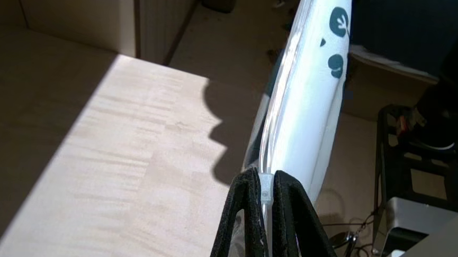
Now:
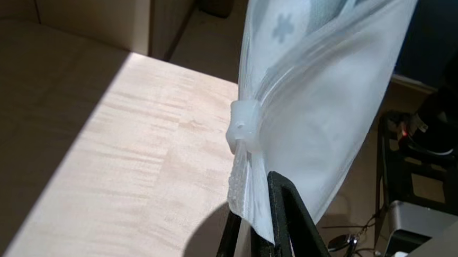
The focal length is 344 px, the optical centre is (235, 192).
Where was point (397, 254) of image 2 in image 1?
[394, 252]
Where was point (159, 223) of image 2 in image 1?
[142, 227]
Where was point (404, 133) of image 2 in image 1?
[403, 128]
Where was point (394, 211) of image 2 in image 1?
[391, 208]
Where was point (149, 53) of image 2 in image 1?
[136, 54]
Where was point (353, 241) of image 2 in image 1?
[352, 238]
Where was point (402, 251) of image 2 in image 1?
[398, 249]
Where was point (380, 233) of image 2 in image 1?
[379, 231]
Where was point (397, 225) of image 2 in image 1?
[395, 223]
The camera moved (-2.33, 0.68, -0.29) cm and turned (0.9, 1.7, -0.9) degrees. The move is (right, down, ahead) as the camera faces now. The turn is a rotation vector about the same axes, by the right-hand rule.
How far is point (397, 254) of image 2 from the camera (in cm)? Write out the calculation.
Same point in image 1: (394, 252)
Lens distortion: small
Corrected for the turn = (394, 252) rotated by (-0.9, -1.7, 0.9) degrees = (381, 259)
Disparity in x = 381 - 397 = -16 px
Pixels from centre = 381 - 235 = 146 px
Depth = (focal length * move right - pixels from centre * move ahead) / disparity = (344 * (-2.33) - 146 * (-0.29)) / (-16) = (-801.52 - (-42.34)) / (-16) = -759.18 / (-16) = 47.4 cm
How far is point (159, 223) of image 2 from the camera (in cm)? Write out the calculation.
Same point in image 1: (142, 227)
Lens distortion: small
Corrected for the turn = (142, 227) rotated by (-0.9, -1.7, 0.9) degrees = (130, 231)
Disparity in x = 130 - 159 = -29 px
Pixels from centre = 130 - 235 = -105 px
Depth = (focal length * move right - pixels from centre * move ahead) / disparity = (344 * (-2.33) - (-105) * (-0.29)) / (-29) = (-801.52 - 30.45) / (-29) = -831.97 / (-29) = 28.7 cm
